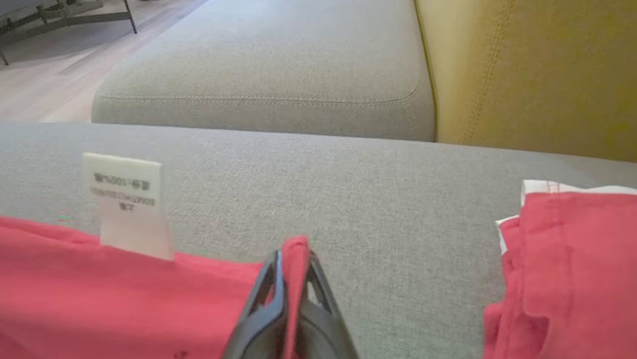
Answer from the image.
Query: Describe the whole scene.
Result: A gripper pinches the edge of a red piece of fabric that has a white printed label, above a grey upholstered surface. More folded red fabric with a bit of white lies on the right. Behind are a grey cushion, a yellow upholstered panel and a pale wood-look floor with dark furniture legs.
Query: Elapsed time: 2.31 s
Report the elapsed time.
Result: 2.31 s
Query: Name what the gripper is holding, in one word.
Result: Fabric
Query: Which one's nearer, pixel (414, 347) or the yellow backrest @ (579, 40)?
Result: pixel (414, 347)
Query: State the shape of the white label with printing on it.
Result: Roughly rectangular
